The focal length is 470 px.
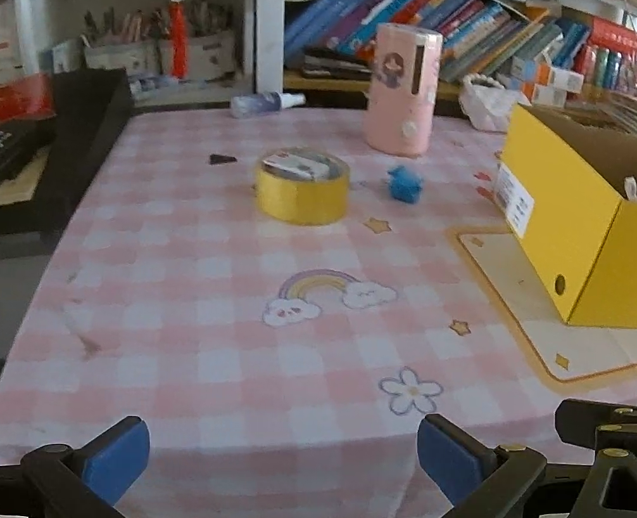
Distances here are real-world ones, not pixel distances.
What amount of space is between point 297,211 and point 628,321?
312mm

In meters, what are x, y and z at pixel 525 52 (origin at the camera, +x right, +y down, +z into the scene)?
(0.406, -0.411, 0.803)

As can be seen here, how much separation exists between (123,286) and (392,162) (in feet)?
1.182

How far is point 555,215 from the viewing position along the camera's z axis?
1.226ft

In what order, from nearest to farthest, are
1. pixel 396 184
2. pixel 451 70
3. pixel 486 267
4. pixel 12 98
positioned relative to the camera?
pixel 486 267 → pixel 396 184 → pixel 12 98 → pixel 451 70

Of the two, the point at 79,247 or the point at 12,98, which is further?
the point at 12,98

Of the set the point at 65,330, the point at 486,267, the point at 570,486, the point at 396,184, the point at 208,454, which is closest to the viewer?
the point at 570,486

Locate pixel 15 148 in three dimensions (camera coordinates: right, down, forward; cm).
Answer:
(-34.5, -13.8, 45.6)

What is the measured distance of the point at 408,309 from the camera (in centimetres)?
34.6

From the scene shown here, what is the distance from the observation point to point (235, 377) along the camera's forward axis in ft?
0.921

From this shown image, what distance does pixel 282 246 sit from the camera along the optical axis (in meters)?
0.402

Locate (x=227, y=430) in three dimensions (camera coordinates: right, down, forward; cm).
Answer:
(-5.0, 9.6, 24.9)

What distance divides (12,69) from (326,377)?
789mm

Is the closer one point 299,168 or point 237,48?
point 299,168

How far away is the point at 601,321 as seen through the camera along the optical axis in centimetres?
34.4

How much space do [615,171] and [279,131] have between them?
1.443 ft

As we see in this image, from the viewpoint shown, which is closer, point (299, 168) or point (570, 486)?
point (570, 486)

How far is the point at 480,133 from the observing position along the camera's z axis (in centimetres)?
71.7

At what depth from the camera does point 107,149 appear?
1.806ft

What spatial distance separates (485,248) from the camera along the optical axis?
1.407ft

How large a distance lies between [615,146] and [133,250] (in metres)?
0.530

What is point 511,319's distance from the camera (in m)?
0.347

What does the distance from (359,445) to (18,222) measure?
42.5cm
